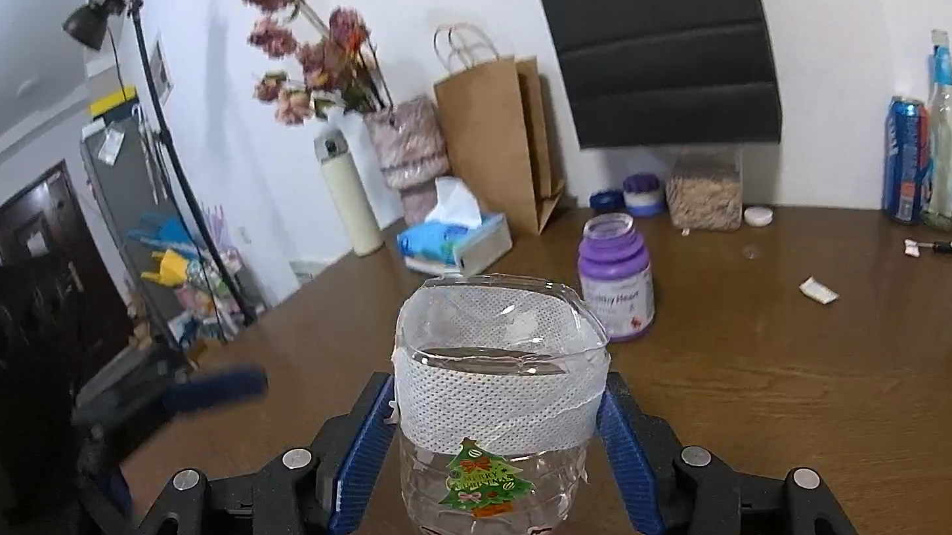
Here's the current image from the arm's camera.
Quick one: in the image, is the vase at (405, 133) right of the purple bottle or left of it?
Left.
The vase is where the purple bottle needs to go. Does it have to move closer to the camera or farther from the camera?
Farther.
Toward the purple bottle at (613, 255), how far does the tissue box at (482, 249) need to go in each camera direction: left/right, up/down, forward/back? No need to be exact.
Right: 11 centimetres / down: 2 centimetres / back: 22 centimetres.
